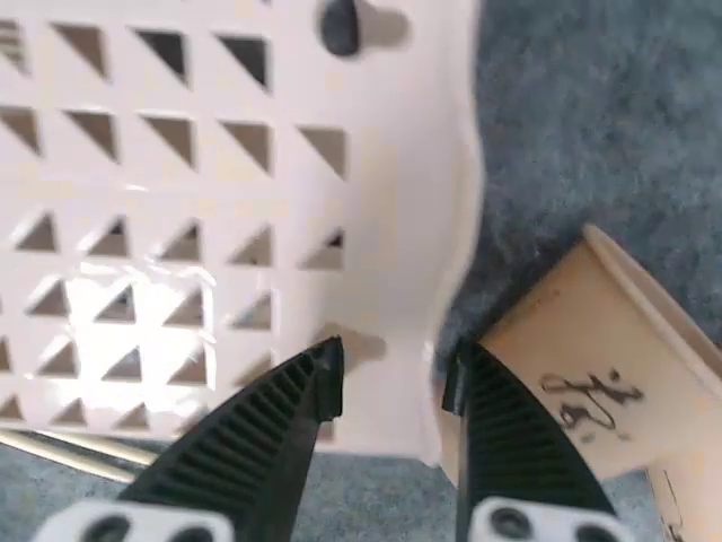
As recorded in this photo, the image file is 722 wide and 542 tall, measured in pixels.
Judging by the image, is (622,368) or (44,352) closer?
(622,368)

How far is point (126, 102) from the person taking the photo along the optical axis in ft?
0.451

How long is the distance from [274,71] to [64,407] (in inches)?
5.41

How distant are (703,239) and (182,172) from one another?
0.181 m

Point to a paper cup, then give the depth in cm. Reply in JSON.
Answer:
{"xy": [586, 374], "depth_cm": 14.5}

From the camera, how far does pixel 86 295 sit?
16.3cm

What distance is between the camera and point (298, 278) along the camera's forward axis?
6.40 inches

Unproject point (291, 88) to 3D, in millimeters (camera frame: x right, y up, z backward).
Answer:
(-22, 50, -139)

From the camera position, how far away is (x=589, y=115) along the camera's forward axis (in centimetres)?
17.0

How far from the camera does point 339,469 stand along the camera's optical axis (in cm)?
23.4

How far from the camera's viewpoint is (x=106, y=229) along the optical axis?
0.153 metres

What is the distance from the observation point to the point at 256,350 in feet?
0.568

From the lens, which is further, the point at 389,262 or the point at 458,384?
the point at 389,262

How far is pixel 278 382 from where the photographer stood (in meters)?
0.114

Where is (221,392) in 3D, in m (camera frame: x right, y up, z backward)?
(-0.053, -0.043, -0.180)

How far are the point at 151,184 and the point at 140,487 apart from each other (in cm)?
9.5

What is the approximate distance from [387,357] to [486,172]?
2.88 inches

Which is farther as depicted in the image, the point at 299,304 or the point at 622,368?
the point at 299,304
